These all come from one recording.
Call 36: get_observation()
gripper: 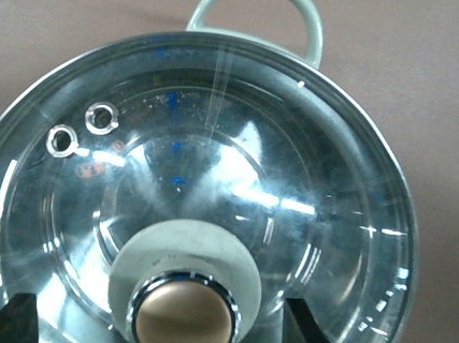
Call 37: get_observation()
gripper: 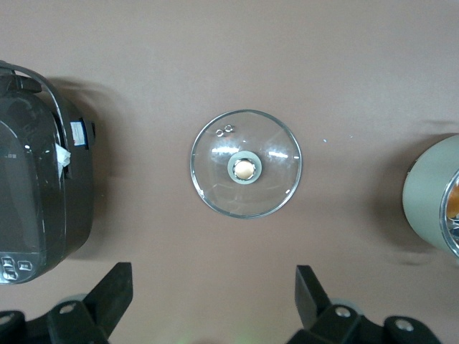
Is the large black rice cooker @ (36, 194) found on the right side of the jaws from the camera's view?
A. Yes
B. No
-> B
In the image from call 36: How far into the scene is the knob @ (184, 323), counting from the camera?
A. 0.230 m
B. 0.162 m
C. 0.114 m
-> B
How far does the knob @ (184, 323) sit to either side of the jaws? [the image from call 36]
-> Right: 0.009 m
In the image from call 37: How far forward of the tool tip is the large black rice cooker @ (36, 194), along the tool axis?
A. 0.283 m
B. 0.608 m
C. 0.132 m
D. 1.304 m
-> A
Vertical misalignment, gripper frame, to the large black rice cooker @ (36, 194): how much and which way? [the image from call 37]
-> Up: 0.006 m
